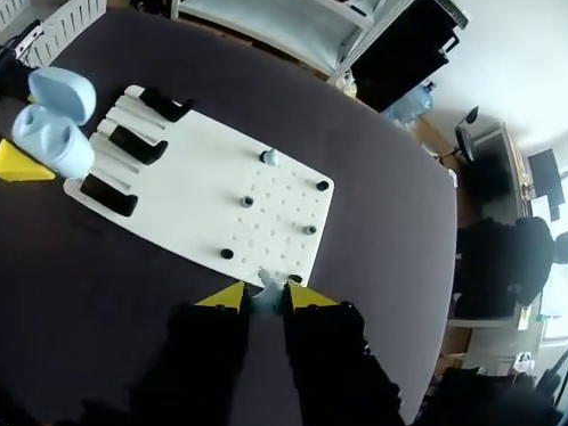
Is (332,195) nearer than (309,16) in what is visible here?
Yes

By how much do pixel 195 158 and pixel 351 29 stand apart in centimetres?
180.1

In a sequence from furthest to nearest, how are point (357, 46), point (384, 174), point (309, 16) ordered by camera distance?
point (309, 16)
point (357, 46)
point (384, 174)

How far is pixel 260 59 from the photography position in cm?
32.5

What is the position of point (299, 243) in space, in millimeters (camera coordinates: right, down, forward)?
(18, 35, 278)

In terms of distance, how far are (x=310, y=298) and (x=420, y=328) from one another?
0.389 m

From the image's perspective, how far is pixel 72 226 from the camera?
0.182 metres

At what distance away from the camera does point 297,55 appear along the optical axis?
1.244m

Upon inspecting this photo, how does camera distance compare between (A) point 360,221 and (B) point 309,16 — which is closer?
(A) point 360,221

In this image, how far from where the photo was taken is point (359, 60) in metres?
1.365

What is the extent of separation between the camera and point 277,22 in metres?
1.232

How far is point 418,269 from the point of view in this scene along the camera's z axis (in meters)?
0.368

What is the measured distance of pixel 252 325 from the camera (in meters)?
0.243

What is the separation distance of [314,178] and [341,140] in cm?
9.4

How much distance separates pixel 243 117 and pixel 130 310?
26.4 cm

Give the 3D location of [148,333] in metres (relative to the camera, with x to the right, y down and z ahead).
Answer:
(-0.136, 0.127, 0.198)

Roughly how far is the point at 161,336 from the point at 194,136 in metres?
0.224

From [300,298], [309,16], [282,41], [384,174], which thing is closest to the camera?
[300,298]

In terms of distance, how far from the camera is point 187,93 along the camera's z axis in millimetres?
265

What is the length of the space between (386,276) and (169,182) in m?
0.318

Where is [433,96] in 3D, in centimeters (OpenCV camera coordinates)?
(134.5, -100.3, 164.8)

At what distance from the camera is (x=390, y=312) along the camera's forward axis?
324mm
